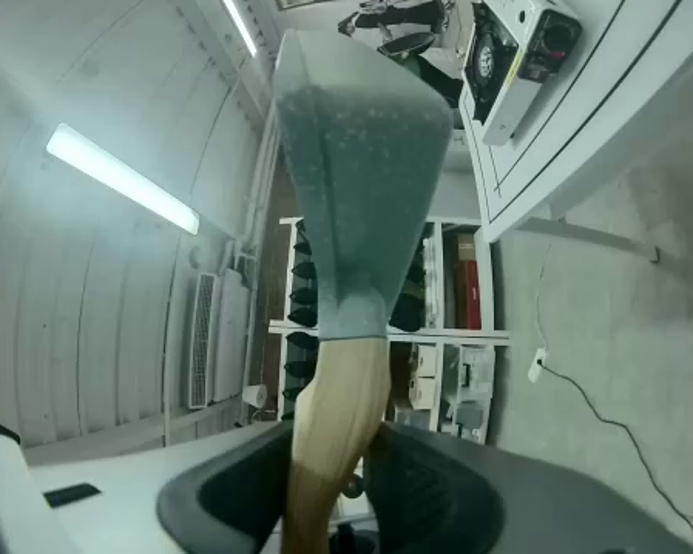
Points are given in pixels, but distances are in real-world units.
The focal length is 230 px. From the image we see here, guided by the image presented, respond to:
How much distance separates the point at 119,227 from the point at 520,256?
9.398ft

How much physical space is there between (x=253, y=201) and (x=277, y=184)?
2.058 ft

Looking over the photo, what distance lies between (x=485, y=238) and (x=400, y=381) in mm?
1670

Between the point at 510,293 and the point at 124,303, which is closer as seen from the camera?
the point at 124,303

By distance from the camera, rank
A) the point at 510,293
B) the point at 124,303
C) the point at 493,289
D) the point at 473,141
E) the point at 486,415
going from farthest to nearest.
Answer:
the point at 493,289
the point at 510,293
the point at 486,415
the point at 124,303
the point at 473,141

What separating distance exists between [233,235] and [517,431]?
3035 mm

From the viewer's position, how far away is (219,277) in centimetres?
215.2

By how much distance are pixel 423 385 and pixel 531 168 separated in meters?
1.583

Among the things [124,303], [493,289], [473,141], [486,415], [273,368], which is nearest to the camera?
[473,141]

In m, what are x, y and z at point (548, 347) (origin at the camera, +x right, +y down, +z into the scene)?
(1.212, 0.382, 1.113)

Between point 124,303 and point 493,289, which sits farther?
point 493,289

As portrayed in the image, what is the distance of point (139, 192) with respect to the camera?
3.490 feet

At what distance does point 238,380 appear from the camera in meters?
2.141

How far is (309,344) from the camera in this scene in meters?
1.723

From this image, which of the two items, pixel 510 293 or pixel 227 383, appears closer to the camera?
pixel 510 293

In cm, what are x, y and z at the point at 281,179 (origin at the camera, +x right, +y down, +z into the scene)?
(-83.2, -129.3, 293.6)

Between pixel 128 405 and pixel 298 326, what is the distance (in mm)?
1455

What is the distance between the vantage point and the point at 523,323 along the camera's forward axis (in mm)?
1414

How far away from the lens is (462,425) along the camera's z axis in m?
1.407

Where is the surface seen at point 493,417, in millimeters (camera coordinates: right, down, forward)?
(1229, 1111, 1542)

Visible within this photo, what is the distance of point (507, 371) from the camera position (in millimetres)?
1515

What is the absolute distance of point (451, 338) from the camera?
1643 millimetres

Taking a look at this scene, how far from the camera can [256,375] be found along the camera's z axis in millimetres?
2330
